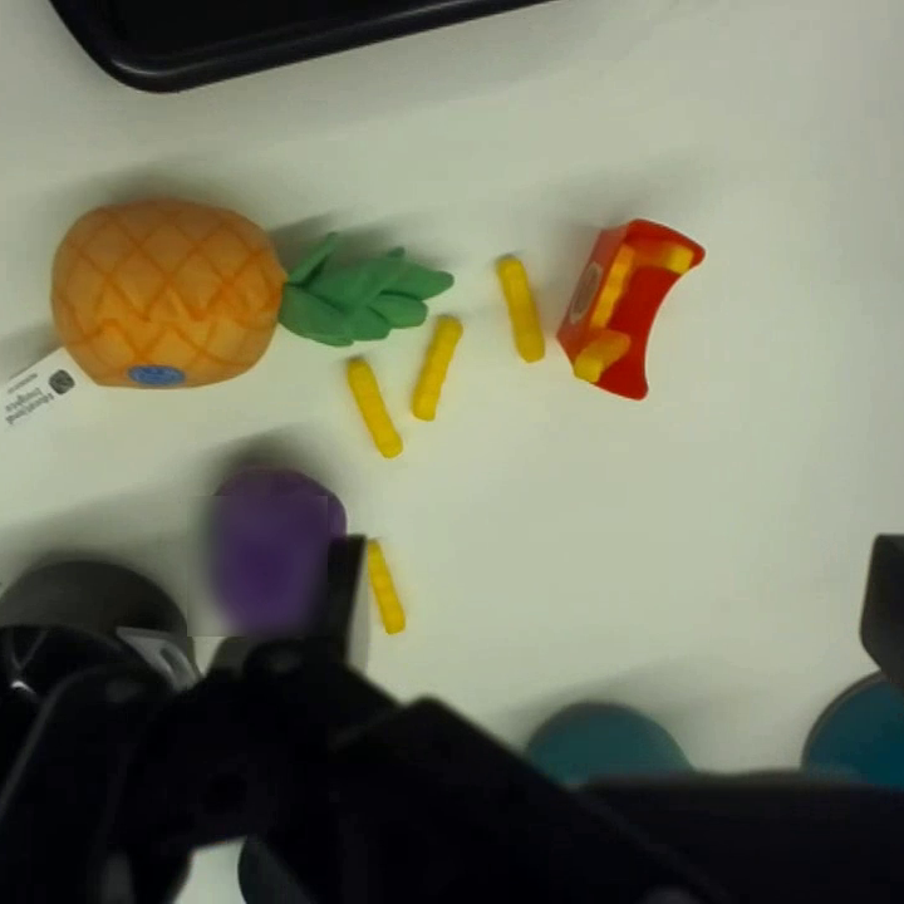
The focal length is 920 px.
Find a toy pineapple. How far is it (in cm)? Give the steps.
Location: (180, 293)
Edges: (52, 293), (438, 293)
Size in pixels = 438 − 52 = 386 px
Real size ≈ 16.9 cm
Depth = focal length × real size / size in pixels = 920 × 16.9 / 386 = 40.3 cm
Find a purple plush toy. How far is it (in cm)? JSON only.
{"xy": [280, 512], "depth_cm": 43.3}
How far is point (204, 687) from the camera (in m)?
0.120
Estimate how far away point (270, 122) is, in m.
0.430
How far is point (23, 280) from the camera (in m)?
0.440
